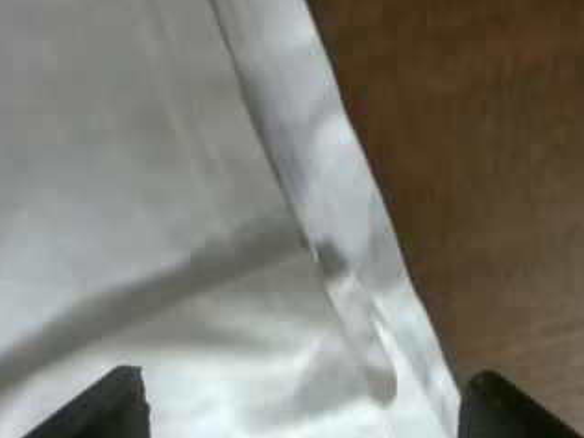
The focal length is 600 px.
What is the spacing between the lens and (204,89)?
158 mm

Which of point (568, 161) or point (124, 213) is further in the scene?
point (124, 213)

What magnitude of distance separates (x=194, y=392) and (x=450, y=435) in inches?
2.76

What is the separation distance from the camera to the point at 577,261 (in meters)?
0.149

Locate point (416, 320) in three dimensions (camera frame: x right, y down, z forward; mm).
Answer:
(33, 26, 158)

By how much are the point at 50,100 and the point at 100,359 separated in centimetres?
7.4

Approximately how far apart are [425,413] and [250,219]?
0.228 feet

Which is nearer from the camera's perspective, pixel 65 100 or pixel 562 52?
pixel 562 52

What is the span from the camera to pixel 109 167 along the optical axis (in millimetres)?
166

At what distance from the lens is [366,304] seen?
0.524ft

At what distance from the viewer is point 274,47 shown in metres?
0.153

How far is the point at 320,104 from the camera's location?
0.154 metres

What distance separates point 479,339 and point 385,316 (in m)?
0.025

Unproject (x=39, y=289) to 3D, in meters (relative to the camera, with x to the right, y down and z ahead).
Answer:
(-0.072, 0.020, 0.175)

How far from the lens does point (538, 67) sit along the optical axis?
0.143 meters

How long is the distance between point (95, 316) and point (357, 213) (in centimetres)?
8.0

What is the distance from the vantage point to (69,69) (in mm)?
163

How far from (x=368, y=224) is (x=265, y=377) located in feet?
0.168

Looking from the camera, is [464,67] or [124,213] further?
[124,213]

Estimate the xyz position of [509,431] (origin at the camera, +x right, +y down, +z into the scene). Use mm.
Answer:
(27, 26, 76)

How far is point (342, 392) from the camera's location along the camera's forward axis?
6.48 inches
